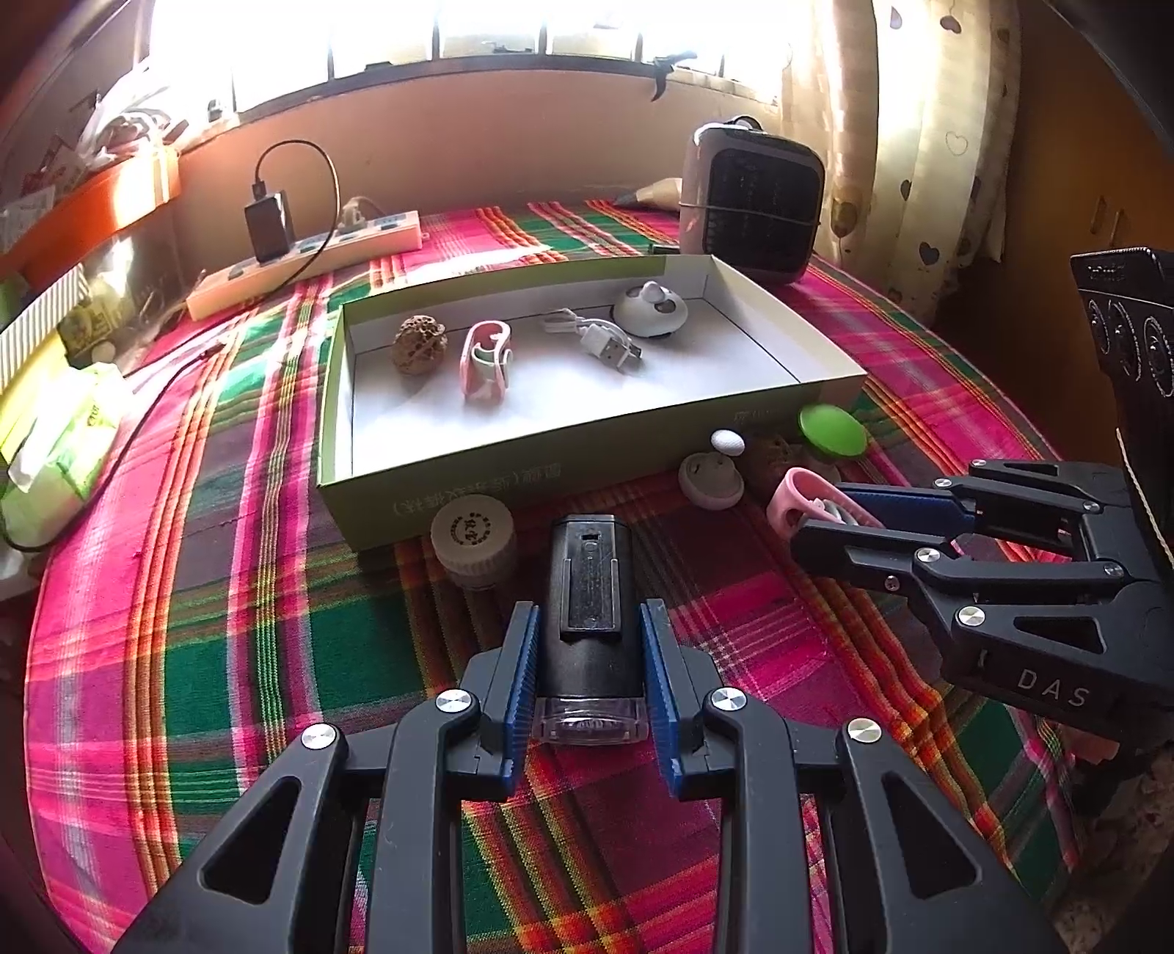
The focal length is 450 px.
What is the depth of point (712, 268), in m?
0.27
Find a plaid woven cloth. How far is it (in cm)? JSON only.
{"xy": [210, 617], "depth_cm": 12.6}
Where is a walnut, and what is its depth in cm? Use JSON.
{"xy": [422, 343], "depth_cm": 20.1}
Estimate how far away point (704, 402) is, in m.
0.16
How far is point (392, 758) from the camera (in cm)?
6.1
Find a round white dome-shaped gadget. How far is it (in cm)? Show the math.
Pixel: (475, 544)
Endpoints: (462, 497), (488, 586)
Apparent span = sqrt((488 - 462)^2 + (586 - 497)^2) = 93 px
Physical span ≈ 3.0 cm
Distance from the camera = focal length * physical span / apparent span = 450 * 3.0 / 93 = 14.5 cm
